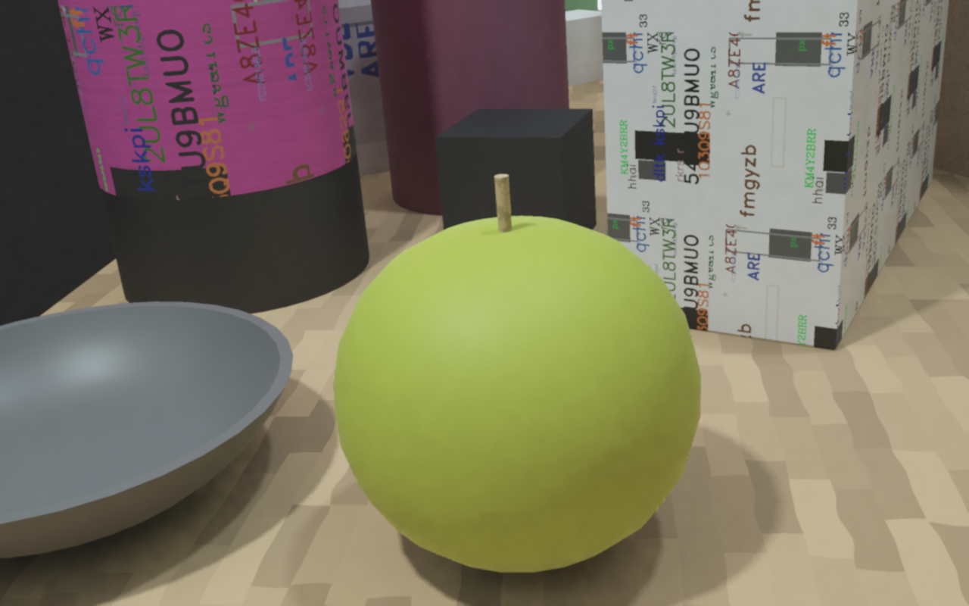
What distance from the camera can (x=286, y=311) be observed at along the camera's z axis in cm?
32.9

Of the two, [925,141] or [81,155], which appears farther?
[81,155]

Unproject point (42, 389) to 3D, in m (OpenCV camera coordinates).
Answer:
(-0.116, 0.023, 0.266)

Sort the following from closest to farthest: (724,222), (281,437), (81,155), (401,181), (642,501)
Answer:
(642,501)
(281,437)
(724,222)
(401,181)
(81,155)

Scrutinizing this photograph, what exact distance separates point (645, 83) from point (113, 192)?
172 millimetres

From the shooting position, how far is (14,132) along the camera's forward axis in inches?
28.27

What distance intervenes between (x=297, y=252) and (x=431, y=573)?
0.16m

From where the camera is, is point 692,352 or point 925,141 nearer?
point 692,352

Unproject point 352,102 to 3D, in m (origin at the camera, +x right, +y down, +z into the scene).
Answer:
(-0.061, -0.093, 0.470)

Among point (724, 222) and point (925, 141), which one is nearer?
point (724, 222)

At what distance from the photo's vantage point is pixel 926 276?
31.7 cm

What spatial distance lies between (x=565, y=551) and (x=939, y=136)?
0.32 metres

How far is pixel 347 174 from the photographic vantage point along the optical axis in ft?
1.13

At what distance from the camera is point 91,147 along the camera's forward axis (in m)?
0.33

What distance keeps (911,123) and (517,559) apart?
0.776 feet

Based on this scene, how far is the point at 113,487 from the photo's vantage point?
0.620ft

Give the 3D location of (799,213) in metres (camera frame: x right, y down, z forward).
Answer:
(0.082, -0.023, 0.264)

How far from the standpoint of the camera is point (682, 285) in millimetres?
289

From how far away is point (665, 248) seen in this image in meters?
0.29

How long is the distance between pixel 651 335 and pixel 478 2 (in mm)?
240

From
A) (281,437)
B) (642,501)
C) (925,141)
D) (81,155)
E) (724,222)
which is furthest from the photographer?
(81,155)

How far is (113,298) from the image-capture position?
0.35 metres

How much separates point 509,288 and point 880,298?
177 millimetres
